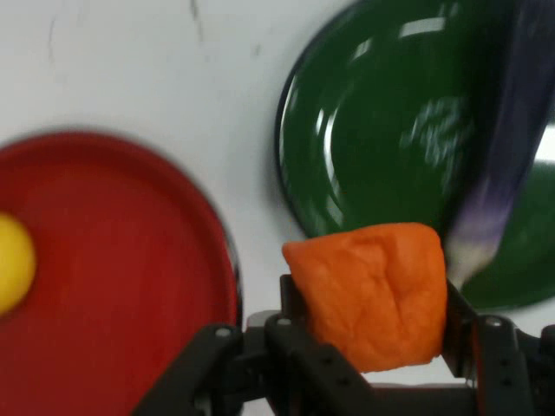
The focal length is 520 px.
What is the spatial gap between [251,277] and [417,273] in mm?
204

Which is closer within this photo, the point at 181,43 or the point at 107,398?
the point at 107,398

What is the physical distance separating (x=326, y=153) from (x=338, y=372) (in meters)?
0.25

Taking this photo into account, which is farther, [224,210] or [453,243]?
[224,210]

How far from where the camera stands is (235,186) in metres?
0.36

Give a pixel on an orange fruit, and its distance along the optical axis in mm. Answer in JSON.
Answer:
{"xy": [372, 295], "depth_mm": 152}

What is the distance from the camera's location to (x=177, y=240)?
35.1 centimetres

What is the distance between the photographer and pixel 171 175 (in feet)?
1.09

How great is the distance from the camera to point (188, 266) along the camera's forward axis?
349 mm

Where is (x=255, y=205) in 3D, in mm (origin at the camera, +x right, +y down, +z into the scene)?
(-15, -1, 355)

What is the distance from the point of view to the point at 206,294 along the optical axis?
1.127 feet

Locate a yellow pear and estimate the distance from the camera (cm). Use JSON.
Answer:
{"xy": [13, 264], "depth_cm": 34.1}

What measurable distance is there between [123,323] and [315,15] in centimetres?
25.0

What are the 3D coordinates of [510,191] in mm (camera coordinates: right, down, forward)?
(133, -9, 303)

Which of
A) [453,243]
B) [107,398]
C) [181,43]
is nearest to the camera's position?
[453,243]

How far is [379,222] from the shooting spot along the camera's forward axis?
1.103 ft

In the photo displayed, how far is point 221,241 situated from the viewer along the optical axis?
32.4 centimetres

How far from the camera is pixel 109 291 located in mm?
357

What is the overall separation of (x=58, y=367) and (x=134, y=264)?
85 mm
